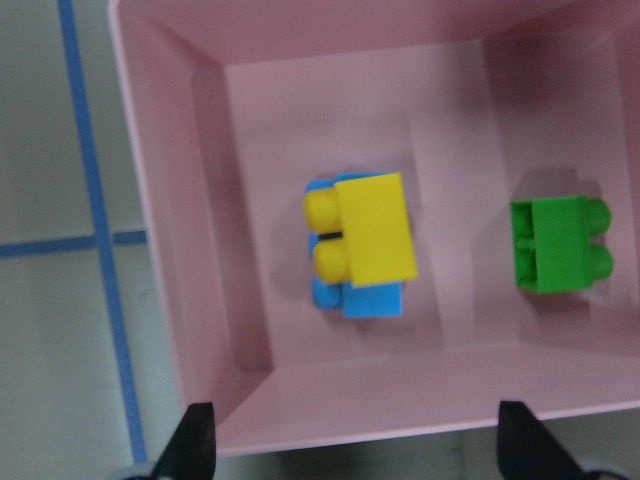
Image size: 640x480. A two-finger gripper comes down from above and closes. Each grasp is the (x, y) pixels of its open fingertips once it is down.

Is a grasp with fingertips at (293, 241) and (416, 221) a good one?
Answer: Yes

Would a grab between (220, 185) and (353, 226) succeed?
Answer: No

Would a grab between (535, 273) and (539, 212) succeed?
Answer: No

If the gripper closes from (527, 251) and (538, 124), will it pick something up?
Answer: No

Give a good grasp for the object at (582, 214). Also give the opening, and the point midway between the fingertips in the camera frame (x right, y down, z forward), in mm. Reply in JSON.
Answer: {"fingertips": [[502, 246], [609, 238]], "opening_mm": 78, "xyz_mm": [166, 0, 329]}

